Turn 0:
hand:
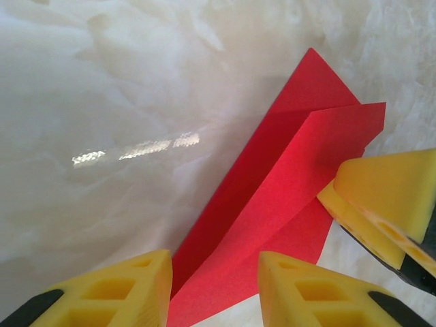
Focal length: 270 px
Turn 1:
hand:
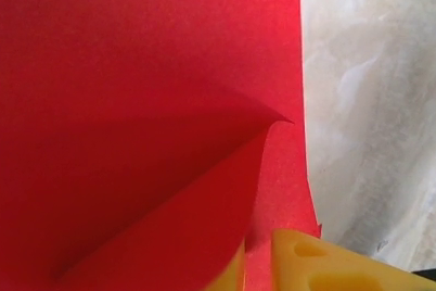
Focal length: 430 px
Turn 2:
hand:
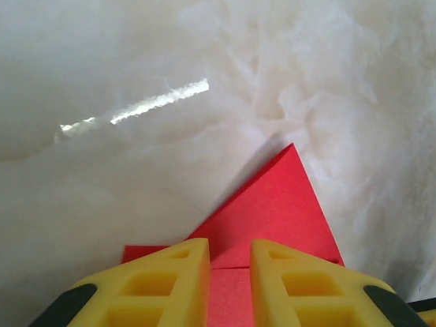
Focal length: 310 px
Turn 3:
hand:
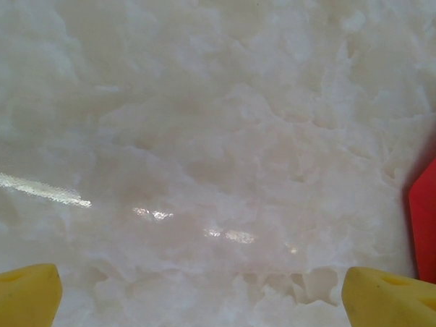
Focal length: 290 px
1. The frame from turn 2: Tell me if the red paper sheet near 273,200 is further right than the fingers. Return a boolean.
true
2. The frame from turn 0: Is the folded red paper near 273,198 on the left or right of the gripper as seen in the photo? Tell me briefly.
The folded red paper near 273,198 lies to the gripper's right.
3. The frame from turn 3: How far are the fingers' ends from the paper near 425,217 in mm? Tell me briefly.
The paper near 425,217 lies roughly 207 mm from the fingertips.
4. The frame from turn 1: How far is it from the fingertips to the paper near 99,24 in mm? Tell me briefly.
The paper near 99,24 lies roughly 61 mm from the fingertips.
